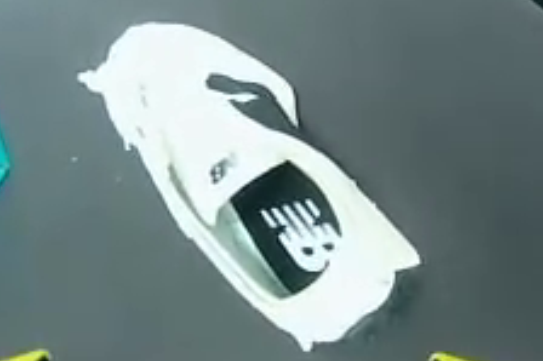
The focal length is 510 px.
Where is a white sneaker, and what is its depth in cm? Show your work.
Location: (187, 134)
Edge pixels: (178, 227), (302, 133)
Size in the image = sqrt((302 - 178)^2 + (227 - 133)^2) = 156 px
True size ≈ 8.6 cm
Depth = focal length * true size / size in the image = 510 * 8.6 / 156 = 28.1 cm
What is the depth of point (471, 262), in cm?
29.0
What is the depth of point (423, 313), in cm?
29.5
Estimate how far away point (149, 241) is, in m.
0.397
